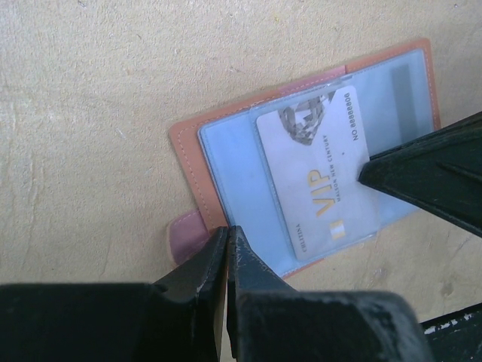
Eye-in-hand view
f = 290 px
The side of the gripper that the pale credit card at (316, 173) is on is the right.
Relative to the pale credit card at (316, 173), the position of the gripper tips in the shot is lower.
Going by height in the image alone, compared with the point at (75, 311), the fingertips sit higher.
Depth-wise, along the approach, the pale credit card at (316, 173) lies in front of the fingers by 1.2 inches.
